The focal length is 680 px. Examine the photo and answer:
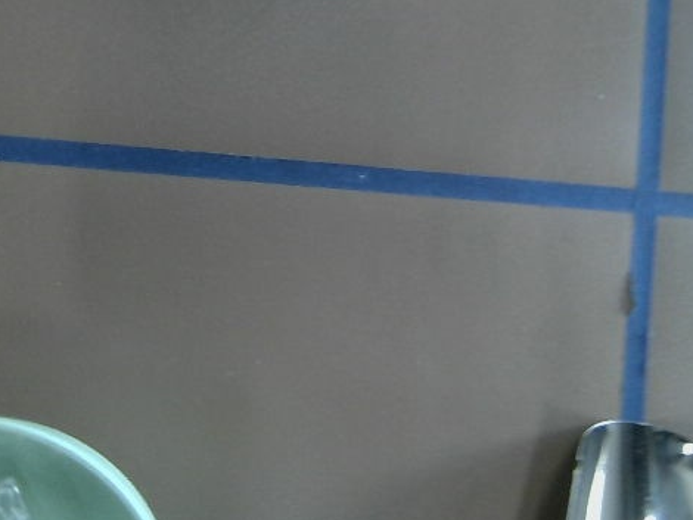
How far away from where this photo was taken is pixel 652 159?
0.287 meters

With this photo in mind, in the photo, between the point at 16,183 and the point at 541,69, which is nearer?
the point at 16,183

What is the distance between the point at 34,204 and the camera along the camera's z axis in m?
0.256

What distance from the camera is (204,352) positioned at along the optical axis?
26.3 centimetres

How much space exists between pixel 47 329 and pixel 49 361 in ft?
0.040

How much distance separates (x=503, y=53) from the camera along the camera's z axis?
0.280 metres

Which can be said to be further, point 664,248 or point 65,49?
point 664,248

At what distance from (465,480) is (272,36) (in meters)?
0.193

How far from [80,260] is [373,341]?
118mm

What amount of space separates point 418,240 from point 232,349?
0.280 ft

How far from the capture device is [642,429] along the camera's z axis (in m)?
0.278

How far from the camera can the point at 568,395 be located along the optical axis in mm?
281

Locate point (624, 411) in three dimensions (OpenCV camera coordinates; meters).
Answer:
(0.113, 0.062, 0.284)

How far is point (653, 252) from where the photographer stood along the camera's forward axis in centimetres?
28.7

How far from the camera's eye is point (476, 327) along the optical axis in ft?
0.909

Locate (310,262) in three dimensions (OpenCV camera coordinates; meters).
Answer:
(-0.014, 0.001, 0.269)

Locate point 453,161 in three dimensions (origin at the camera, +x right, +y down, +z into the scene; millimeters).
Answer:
(43, -40, 277)

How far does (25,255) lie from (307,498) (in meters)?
0.143

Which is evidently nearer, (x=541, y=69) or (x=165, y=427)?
(x=165, y=427)

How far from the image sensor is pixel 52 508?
0.816ft

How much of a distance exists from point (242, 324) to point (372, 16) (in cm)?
13.4
